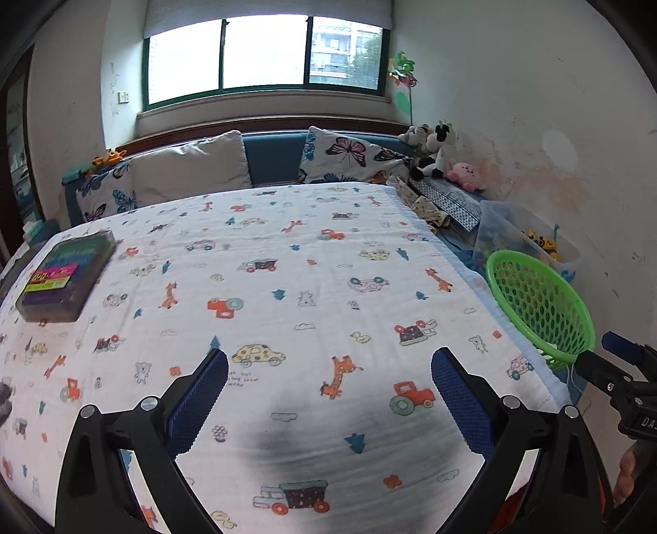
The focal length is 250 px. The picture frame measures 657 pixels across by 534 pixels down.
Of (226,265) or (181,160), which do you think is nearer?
(226,265)

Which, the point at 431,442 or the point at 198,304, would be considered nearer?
the point at 431,442

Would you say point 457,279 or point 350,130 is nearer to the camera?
point 457,279

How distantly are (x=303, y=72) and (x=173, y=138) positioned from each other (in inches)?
45.17

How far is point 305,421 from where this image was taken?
0.187 meters

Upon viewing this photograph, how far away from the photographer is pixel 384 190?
0.602 meters

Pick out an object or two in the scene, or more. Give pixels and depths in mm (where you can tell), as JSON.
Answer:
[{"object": "patterned blanket", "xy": [286, 288], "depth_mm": 311}, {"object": "bright label", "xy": [67, 275]}]

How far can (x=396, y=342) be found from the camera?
0.256 metres

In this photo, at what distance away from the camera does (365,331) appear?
26.6 centimetres

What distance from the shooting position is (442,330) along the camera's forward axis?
0.271m

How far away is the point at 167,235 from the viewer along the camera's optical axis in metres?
0.401

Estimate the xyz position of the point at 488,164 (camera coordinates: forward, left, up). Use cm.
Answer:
(101.0, -83.1, 59.1)

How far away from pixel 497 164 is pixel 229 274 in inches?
50.97

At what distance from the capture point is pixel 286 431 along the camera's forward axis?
0.179 meters

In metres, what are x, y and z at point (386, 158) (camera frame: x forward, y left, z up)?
(1.213, -0.312, 0.646)

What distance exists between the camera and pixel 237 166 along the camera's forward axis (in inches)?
42.08

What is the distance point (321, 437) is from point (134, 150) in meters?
1.852

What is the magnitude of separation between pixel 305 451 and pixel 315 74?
2286 millimetres
